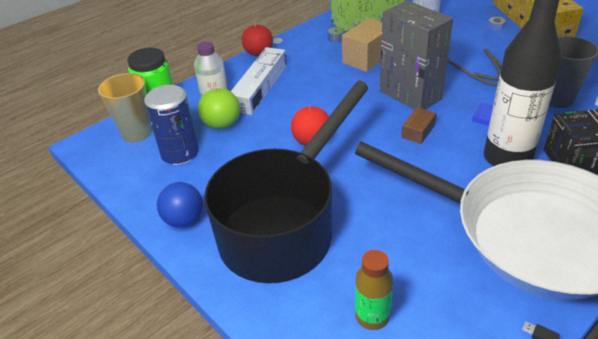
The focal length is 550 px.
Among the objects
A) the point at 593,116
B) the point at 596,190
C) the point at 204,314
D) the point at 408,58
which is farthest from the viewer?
the point at 408,58

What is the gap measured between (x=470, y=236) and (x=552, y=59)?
265 mm

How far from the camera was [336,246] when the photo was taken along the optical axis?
77.2 cm

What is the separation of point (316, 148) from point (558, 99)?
47.7 cm

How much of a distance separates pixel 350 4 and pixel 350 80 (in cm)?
22.1

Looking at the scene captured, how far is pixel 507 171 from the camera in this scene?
0.815 m

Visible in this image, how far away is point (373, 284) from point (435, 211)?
0.778 feet

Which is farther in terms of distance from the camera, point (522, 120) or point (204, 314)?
point (522, 120)

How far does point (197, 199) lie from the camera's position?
792mm

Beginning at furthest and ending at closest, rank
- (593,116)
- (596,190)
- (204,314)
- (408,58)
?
(408,58), (593,116), (596,190), (204,314)

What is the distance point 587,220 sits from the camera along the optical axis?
2.543ft

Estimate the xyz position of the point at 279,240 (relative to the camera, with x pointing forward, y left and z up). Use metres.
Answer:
(0.673, 0.024, -0.087)

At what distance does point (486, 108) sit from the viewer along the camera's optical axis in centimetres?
97.7

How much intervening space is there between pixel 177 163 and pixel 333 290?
362 mm

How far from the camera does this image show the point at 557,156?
33.66 inches

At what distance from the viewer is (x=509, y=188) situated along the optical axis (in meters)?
0.820

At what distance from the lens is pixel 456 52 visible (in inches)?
45.11

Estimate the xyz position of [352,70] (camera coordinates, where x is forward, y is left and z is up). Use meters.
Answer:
(1.116, -0.108, 0.200)

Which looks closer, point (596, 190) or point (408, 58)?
point (596, 190)

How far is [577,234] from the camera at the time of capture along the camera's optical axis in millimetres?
757

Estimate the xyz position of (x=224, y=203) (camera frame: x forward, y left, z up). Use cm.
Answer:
(80.0, 10.8, -4.9)

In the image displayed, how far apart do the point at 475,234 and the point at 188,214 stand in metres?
0.404
